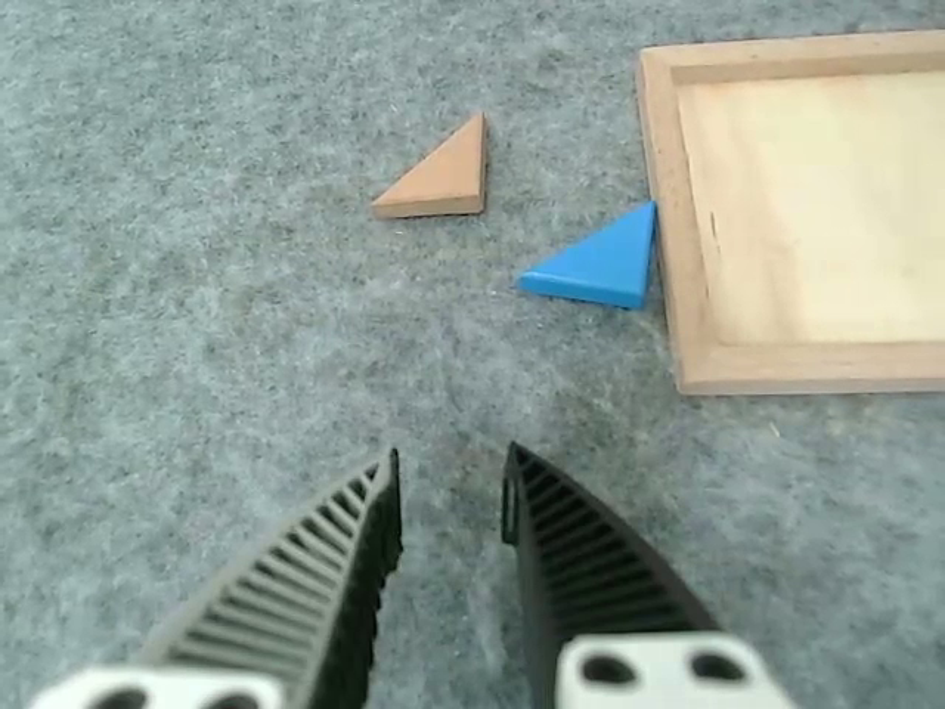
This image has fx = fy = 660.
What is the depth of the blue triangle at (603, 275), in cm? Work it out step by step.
Actual size ≈ 2.3 cm
Edge pixels: (582, 238), (622, 307)
Apparent size = sqrt((622 - 582)^2 + (307 - 238)^2) = 80 px
Depth = focal length * actual size / apparent size = 660 * 2.3 / 80 = 19.0 cm
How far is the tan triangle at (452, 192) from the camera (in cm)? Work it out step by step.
Actual size ≈ 2.3 cm
Edge pixels: (424, 158), (472, 215)
Apparent size = sqrt((472 - 424)^2 + (215 - 158)^2) = 75 px
Depth = focal length * actual size / apparent size = 660 * 2.3 / 75 = 20.2 cm
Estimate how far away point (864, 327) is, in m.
0.179
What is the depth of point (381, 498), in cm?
11.6
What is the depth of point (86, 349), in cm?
20.0
